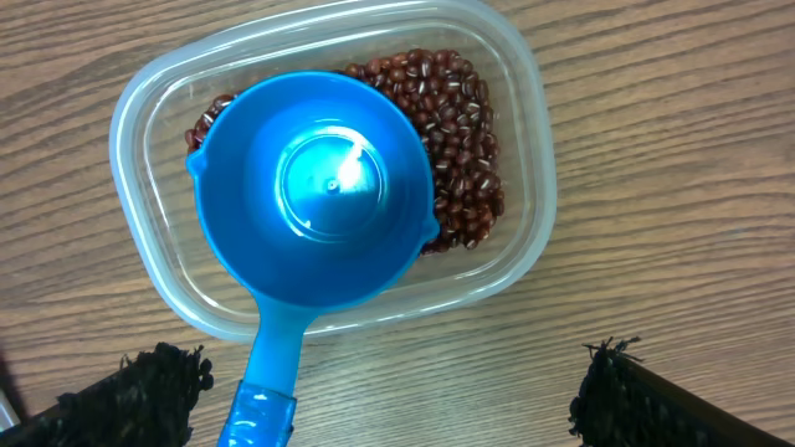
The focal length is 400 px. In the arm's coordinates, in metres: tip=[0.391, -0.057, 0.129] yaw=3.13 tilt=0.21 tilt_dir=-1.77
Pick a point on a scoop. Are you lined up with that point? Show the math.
Scoop: pixel (311, 186)
Where the gripper would land: (388, 281)
Gap right in the picture ≈ -0.034 m
Gap up in the picture ≈ 0.030 m
Picture right, in the arm's axes = (cos(yaw), sin(yaw)) = (cos(3.13), sin(3.13)) = (-1.000, 0.012)
Picture up, in the arm's axes = (-sin(yaw), cos(yaw)) = (-0.012, -1.000)
Move = gap right × picture right + gap up × picture up = -0.034 × (-1.000, 0.012) + 0.030 × (-0.012, -1.000) = (0.034, -0.030) m
Target = tip + move = (0.391, -0.057) + (0.034, -0.030) = (0.425, -0.087) m
Length of the move = √(0.034² + (-0.030)²) = 0.045 m
Lined up (within 0.02 m)? 0.045 ≥ 0.02, so no
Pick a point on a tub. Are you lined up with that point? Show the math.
Tub: pixel (528, 186)
Where the gripper would land: (388, 281)
Gap right in the picture ≈ 0.053 m
Gap up in the picture ≈ 0.034 m
Picture right, in the arm's axes = (cos(yaw), sin(yaw)) = (cos(3.13), sin(3.13)) = (-1.000, 0.012)
Picture up, in the arm's axes = (-sin(yaw), cos(yaw)) = (-0.012, -1.000)
Move = gap right × picture right + gap up × picture up = 0.053 × (-1.000, 0.012) + 0.034 × (-0.012, -1.000) = (-0.053, -0.033) m
Target = tip + move = (0.391, -0.057) + (-0.053, -0.033) = (0.338, -0.090) m
Length of the move = √((-0.053)² + (-0.033)²) = 0.062 m
Lined up (within 0.02 m)? 0.062 ≥ 0.02, so no
